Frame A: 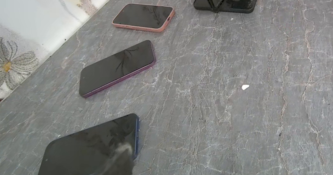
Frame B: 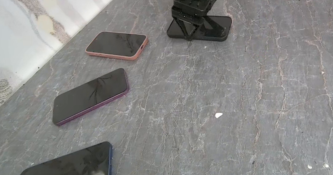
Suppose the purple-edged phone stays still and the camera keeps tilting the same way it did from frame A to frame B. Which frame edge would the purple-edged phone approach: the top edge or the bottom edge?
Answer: The bottom edge
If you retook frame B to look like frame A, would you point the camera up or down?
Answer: Down
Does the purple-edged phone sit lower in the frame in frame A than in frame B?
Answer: No
